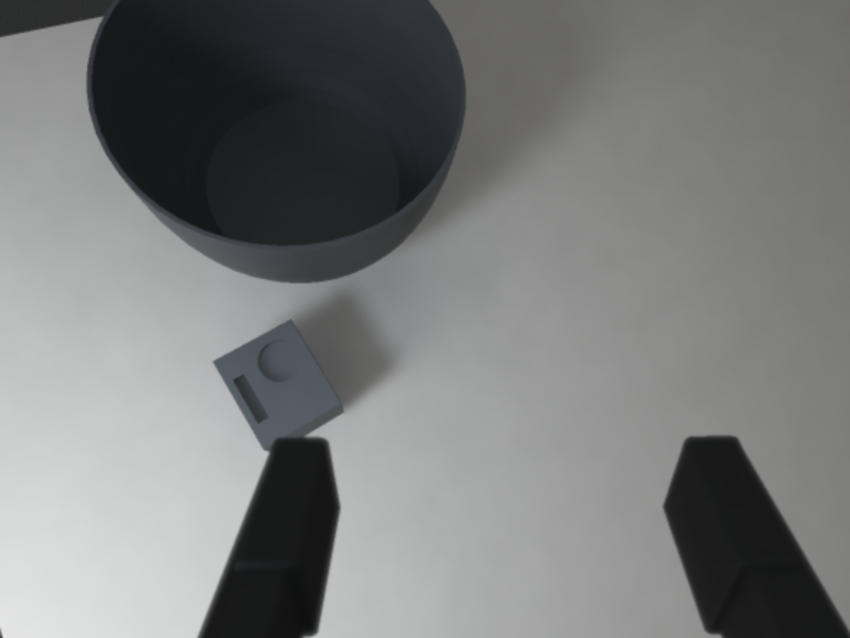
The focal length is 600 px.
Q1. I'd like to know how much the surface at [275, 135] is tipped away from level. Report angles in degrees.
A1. roughly 0 deg

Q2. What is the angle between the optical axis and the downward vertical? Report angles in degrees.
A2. roughly 16 deg

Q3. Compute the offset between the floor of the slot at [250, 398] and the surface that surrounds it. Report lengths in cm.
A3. roughly 0.6 cm

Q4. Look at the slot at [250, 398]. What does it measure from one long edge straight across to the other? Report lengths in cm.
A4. roughly 0.8 cm

